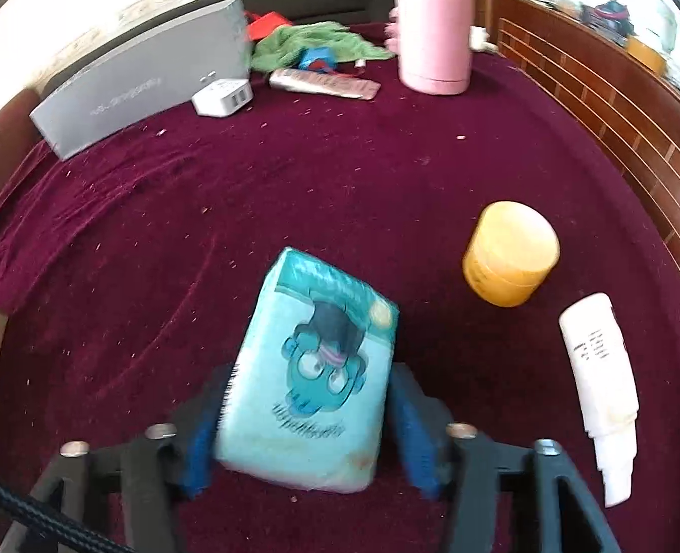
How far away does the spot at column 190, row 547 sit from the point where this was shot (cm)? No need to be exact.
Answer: 8 cm.
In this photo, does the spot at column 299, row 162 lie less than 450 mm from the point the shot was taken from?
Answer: Yes.
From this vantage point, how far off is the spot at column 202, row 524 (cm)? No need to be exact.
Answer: 9 cm.
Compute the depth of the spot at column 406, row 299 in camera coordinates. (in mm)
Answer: 142 mm.
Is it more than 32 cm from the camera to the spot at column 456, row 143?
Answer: No.
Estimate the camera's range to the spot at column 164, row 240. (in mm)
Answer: 176 mm.
